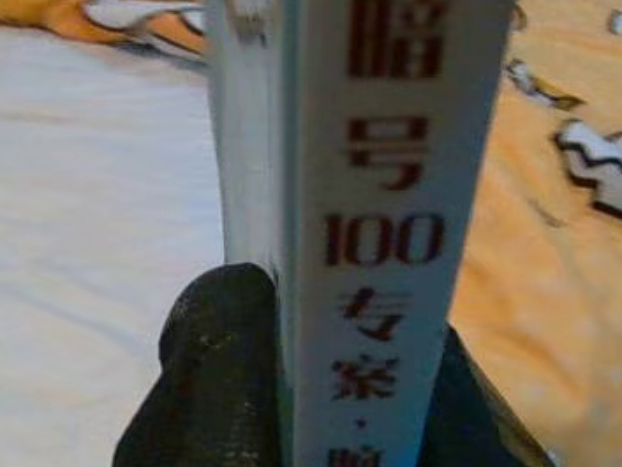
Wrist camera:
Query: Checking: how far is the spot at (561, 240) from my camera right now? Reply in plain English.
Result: Relative to the camera, the spot at (561, 240) sits at a depth of 429 mm.
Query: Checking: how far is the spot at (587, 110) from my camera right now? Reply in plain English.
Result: Relative to the camera, the spot at (587, 110) sits at a depth of 605 mm.
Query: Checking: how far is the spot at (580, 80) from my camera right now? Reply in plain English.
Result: Relative to the camera, the spot at (580, 80) sits at a depth of 678 mm.
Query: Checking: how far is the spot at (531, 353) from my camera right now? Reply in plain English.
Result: Relative to the camera, the spot at (531, 353) sits at a depth of 366 mm.
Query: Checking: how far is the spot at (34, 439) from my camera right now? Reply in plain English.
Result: Relative to the camera, the spot at (34, 439) sits at a depth of 336 mm.
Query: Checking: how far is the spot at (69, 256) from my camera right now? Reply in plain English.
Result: Relative to the camera, the spot at (69, 256) sits at a depth of 451 mm.
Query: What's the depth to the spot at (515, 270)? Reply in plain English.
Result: Measured from the camera, the spot at (515, 270) is 394 mm away.
